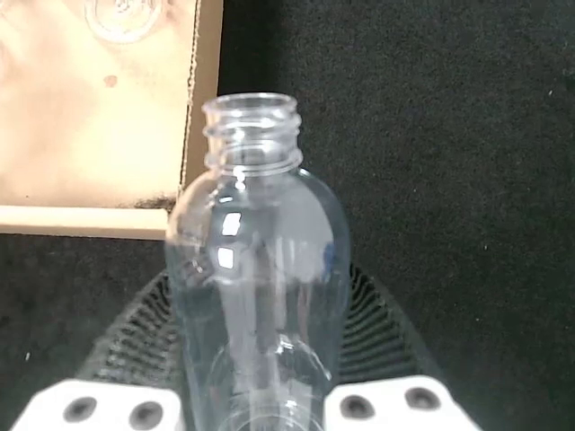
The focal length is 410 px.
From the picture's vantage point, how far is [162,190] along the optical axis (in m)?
0.18

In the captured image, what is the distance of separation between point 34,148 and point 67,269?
0.06 metres

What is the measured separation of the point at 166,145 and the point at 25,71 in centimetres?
8.1

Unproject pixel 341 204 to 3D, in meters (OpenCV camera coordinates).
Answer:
(0.026, -0.003, 0.181)

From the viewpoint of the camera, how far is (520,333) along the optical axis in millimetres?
169

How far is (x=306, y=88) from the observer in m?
0.19

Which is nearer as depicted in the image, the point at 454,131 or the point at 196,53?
the point at 196,53

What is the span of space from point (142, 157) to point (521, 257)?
170mm

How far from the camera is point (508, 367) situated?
167 mm

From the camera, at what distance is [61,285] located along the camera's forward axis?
183mm

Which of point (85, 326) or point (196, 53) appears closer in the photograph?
point (196, 53)

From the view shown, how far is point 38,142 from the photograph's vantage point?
0.19 meters

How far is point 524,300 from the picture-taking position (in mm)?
171

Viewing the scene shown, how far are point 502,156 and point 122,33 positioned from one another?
0.18 meters

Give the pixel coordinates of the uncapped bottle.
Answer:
(252, 180)

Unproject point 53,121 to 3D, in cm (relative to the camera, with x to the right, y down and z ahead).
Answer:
(-10.6, -4.1, 19.1)

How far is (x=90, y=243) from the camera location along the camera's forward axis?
7.30 inches
